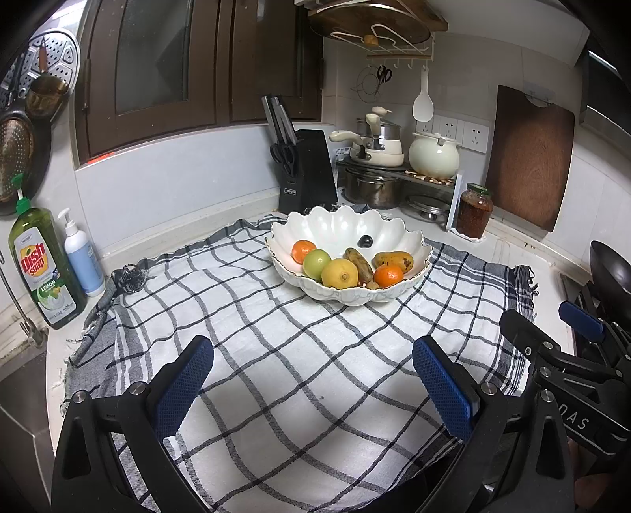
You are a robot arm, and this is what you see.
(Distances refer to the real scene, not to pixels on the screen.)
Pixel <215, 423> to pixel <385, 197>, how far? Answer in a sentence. The 3D distance between pixel <215, 423> and pixel <385, 197> comes to 71.0cm.
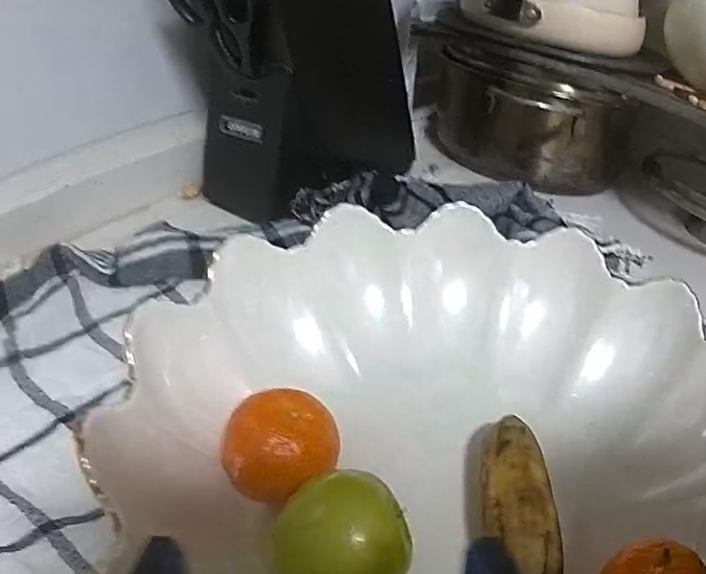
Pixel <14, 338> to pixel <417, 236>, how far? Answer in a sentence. The 3D distance between pixel <14, 338> and pixel <417, 236> comes to 23.6cm.
